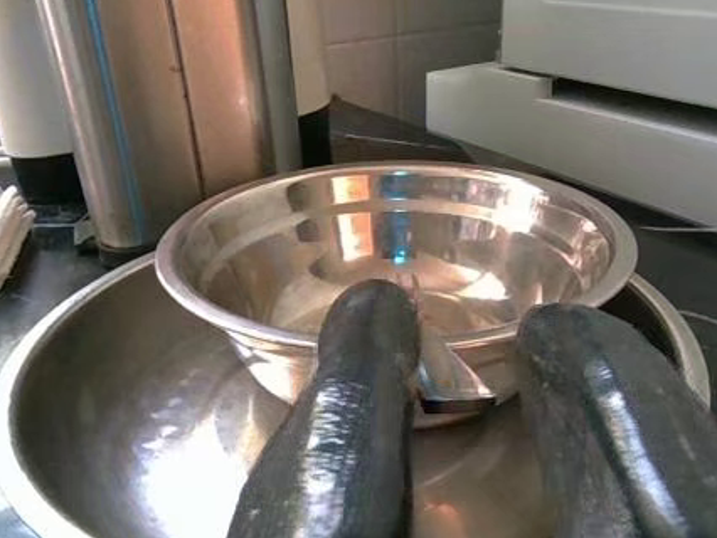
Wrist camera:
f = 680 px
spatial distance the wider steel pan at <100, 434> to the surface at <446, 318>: 0.115m
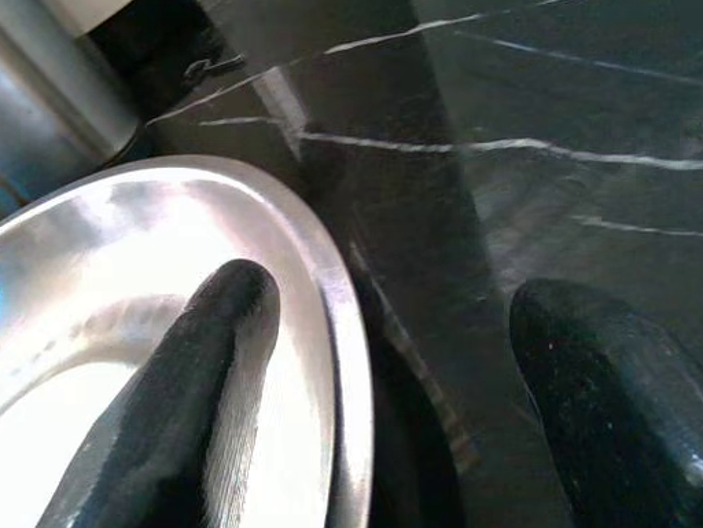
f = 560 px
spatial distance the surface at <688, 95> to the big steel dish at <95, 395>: 0.190m
